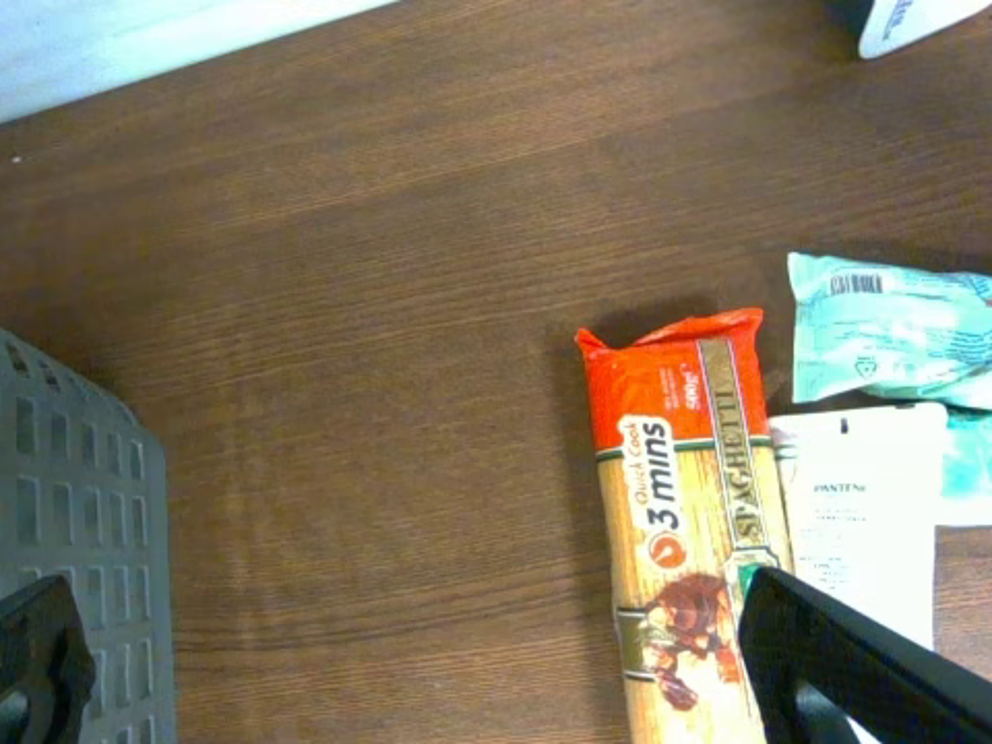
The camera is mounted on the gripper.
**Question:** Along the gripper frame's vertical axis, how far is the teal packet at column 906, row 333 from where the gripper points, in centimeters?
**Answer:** Go 5.2 cm down.

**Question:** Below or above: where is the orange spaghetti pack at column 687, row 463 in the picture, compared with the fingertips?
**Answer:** The orange spaghetti pack at column 687, row 463 appears above the fingertips in the picture.

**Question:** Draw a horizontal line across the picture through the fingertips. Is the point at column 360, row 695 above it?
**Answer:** No.

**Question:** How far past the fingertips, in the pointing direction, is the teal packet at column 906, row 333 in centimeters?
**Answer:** About 22.7 cm, forward only.

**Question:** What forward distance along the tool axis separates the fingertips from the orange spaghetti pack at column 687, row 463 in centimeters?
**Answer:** 20.0 cm more.

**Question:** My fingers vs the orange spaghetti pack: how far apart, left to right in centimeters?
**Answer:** Best guess: 13.1 cm right.

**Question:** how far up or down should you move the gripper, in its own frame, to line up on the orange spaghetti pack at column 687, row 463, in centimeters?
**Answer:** It's 10.9 cm down.

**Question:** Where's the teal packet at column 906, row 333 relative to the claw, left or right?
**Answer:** Pretty sure it's right.

